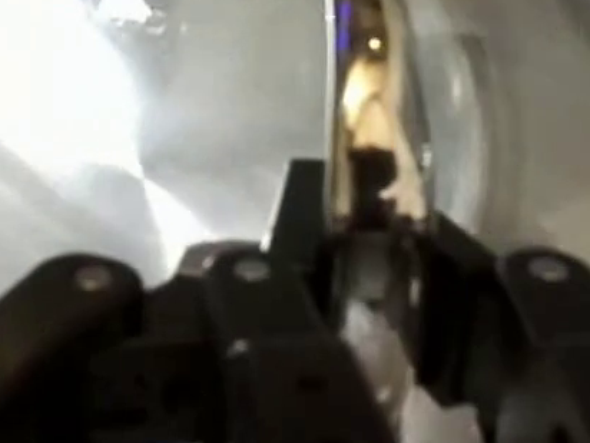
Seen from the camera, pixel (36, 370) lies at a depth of 106mm.
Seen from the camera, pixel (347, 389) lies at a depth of 100mm.
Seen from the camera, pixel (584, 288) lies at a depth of 130mm.
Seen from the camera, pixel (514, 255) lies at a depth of 137mm.
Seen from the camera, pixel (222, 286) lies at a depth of 124mm.
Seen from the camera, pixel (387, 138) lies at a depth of 152mm.
